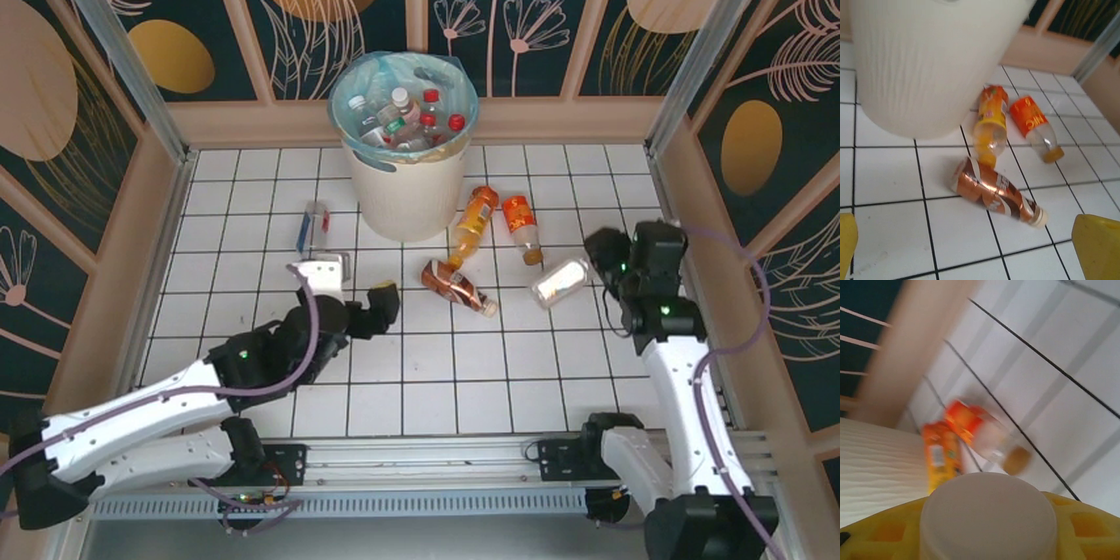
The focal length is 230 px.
In the gripper's forward direction, the gap from the tips to the brown bottle @ (994,190) measures 204 mm.
For the fingers to line up with the brown bottle @ (994,190), the hand should shift 47 mm to the right.
